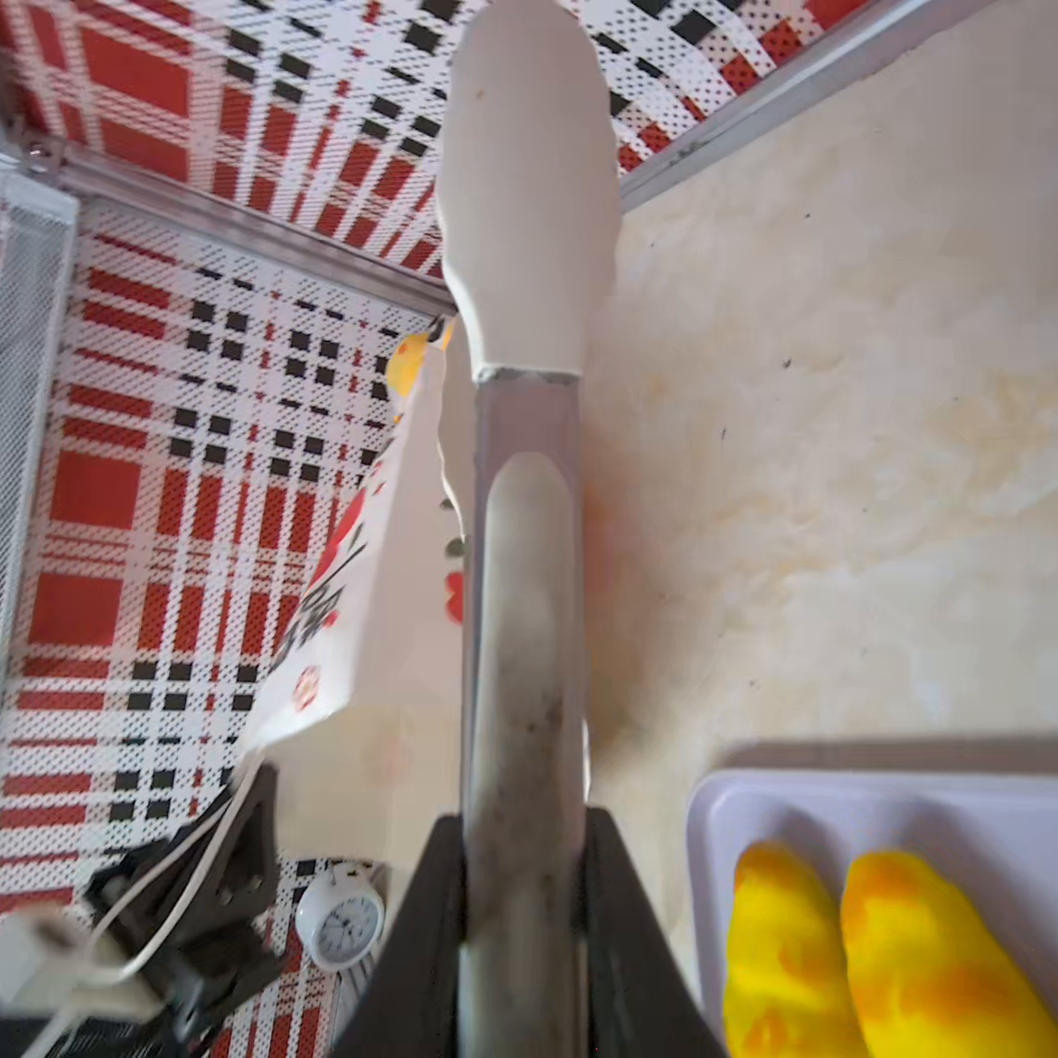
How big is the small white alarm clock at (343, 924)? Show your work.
True span ≈ 9.7 cm
Endpoints: (319, 875), (360, 959)
Span in the image = √((360 − 319)² + (959 − 875)²) = 93 px
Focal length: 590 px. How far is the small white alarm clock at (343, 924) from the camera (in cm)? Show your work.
Distance from the camera = focal length × true span / span in the image = 590 × 9.7 / 93 = 61.5 cm
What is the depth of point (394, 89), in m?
0.44
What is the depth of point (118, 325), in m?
0.61
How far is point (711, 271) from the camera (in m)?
0.36
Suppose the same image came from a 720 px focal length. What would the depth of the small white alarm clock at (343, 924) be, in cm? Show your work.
Distance from the camera = focal length × true span / span in the image = 720 × 9.7 / 93 = 75.1 cm
